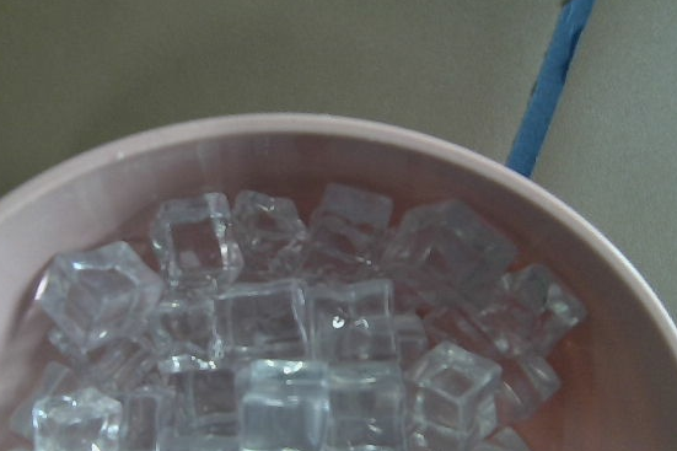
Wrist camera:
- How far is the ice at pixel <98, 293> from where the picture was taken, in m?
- Maybe 0.15m.
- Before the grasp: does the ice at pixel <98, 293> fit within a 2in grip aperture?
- yes
